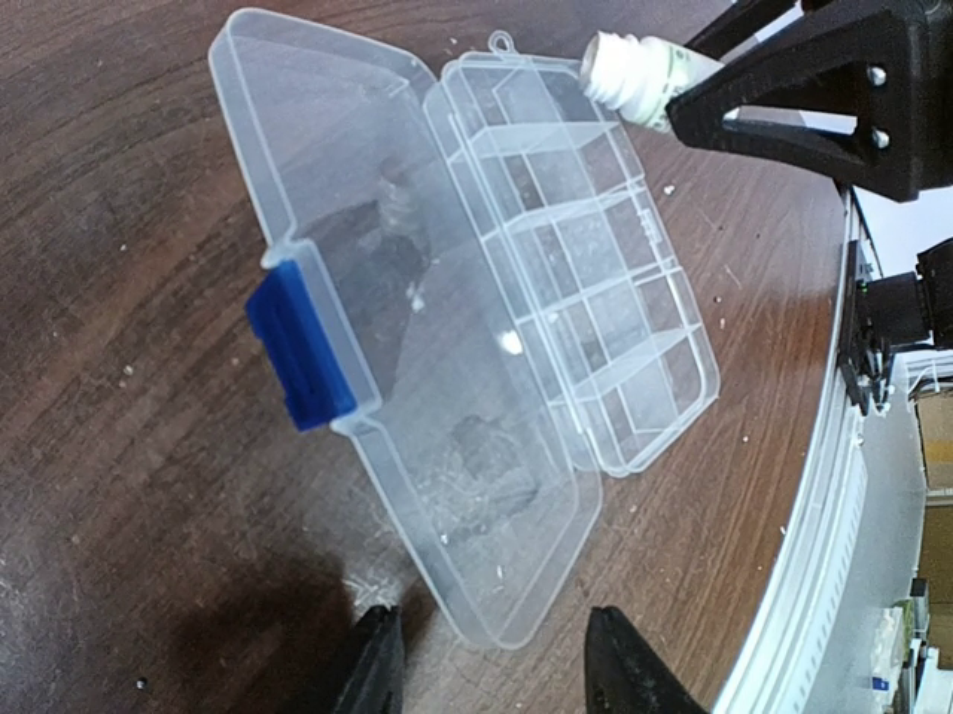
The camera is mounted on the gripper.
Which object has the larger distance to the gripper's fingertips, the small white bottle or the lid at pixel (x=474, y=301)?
The small white bottle

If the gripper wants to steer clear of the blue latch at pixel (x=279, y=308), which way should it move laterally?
Right

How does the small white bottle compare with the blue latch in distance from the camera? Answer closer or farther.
Farther

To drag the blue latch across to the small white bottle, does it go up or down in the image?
Up

